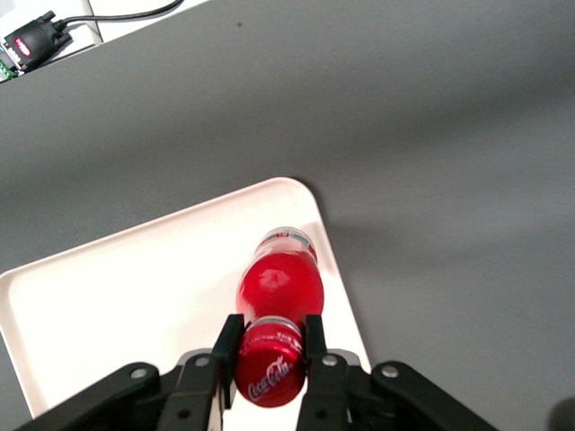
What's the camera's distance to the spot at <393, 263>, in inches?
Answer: 13.4 in
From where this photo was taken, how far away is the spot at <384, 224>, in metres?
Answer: 0.339 m
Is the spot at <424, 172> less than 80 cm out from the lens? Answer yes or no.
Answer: yes
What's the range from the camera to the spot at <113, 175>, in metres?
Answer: 0.359 m
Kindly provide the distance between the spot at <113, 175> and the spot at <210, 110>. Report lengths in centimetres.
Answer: 12.3 cm
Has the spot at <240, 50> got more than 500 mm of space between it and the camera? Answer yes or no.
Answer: no
